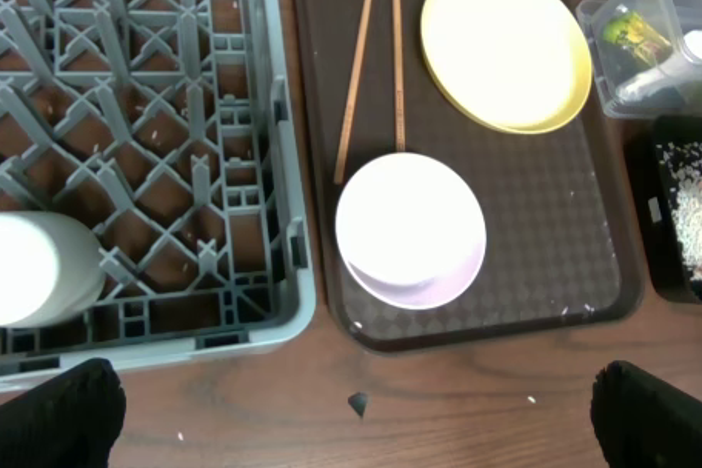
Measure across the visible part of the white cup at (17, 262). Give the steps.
True size ≈ 5.8 cm
Edges: (17, 213), (17, 327)
Size in pixels = 327 − 213 = 114 px
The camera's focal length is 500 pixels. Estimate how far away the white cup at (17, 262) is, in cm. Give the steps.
Distance from the camera = focal length × true size ÷ size in pixels = 500 × 5.8 ÷ 114 = 25.4 cm
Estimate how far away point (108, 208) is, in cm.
35.9
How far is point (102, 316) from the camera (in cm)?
33.5
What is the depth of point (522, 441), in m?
0.41
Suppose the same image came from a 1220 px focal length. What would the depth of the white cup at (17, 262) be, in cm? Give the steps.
Distance from the camera = focal length × true size ÷ size in pixels = 1220 × 5.8 ÷ 114 = 62.1 cm
